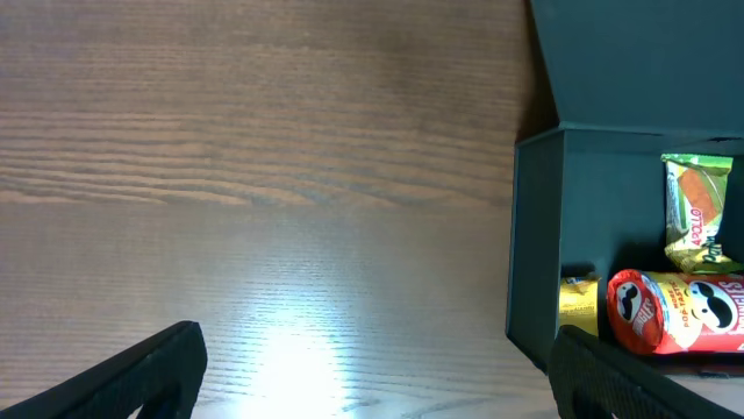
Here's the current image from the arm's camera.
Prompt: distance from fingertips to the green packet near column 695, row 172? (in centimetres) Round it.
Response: 38 centimetres

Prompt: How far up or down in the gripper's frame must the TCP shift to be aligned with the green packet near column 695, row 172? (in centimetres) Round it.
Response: 5 centimetres down

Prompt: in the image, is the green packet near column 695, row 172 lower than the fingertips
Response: no

